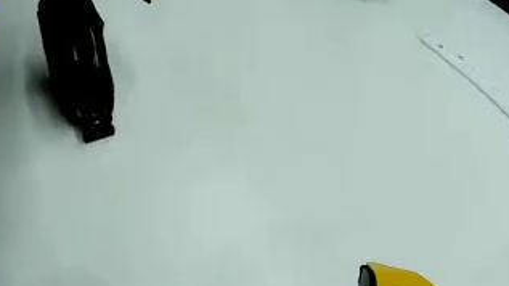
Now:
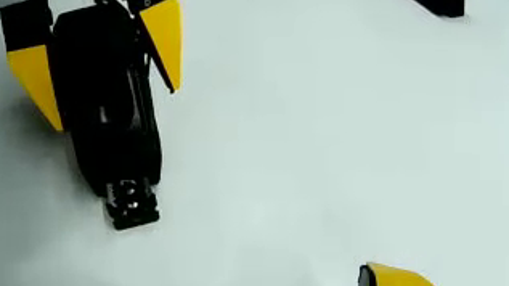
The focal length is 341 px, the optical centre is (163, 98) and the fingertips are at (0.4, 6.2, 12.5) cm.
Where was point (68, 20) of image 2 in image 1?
[46, 0]
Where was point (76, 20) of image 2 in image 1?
[55, 2]
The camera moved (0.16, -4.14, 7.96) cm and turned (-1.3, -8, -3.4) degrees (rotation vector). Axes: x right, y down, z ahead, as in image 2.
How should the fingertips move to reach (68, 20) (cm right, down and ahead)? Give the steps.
Same point in image 1: (46, 0)
Lens distortion: too large to triangulate
Depth by eye ≈ 17.2 cm
Right of the camera ≈ -5.0 cm
Down from the camera ≈ -4.2 cm
Offset = (right, down, depth) − fingertips = (-5.0, -4.2, 17.2) − (0.4, 6.2, 12.5) = (-5.4, -10.4, 4.7) cm
Between the fingers? no
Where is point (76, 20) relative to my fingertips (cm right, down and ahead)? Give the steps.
Same point in image 1: (55, 2)
Lens distortion: too large to triangulate
Depth by eye ≈ 17.1 cm
Right of the camera ≈ -4.6 cm
Down from the camera ≈ -4.1 cm
Offset = (right, down, depth) − fingertips = (-4.6, -4.1, 17.1) − (0.4, 6.2, 12.5) = (-5.0, -10.3, 4.6) cm
Between the fingers? no
